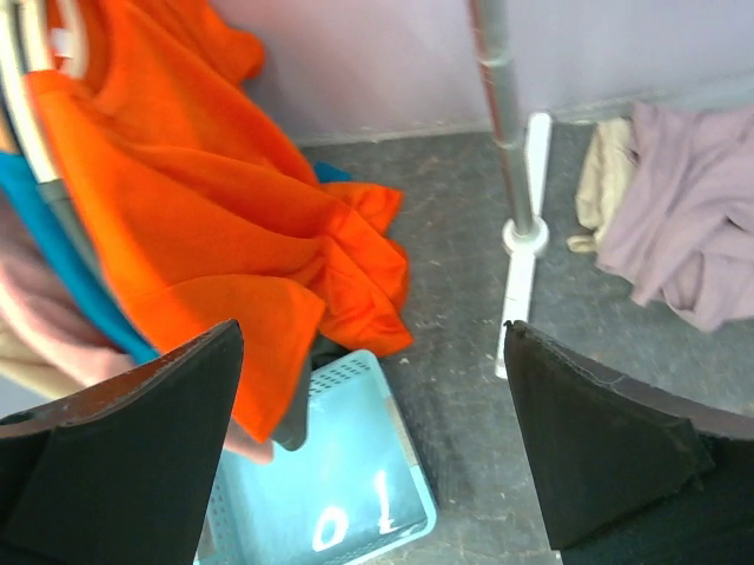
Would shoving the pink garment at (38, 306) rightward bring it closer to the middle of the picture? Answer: yes
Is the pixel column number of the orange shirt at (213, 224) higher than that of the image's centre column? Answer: no
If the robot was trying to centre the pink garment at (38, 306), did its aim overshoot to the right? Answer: yes
